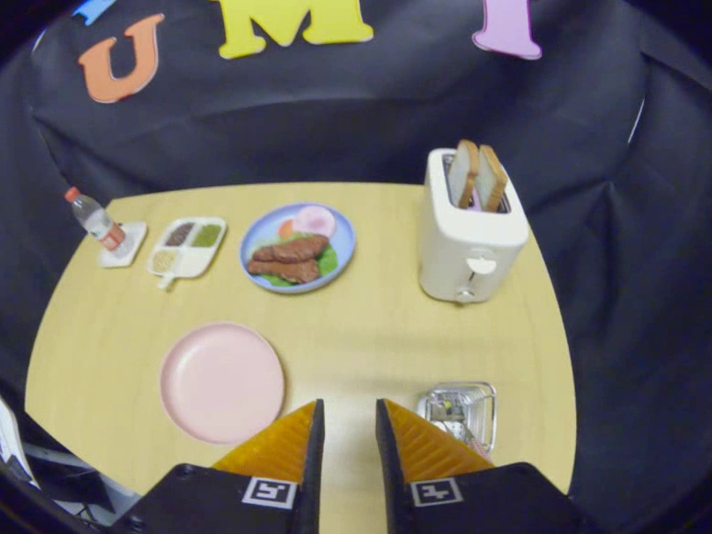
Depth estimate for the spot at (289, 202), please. 61.7 centimetres
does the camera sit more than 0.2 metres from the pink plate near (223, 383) yes
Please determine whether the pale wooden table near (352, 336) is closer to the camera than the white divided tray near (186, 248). yes
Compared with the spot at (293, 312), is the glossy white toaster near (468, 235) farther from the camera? no
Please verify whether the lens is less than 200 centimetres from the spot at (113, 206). yes
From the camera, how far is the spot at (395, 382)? 37.7 centimetres
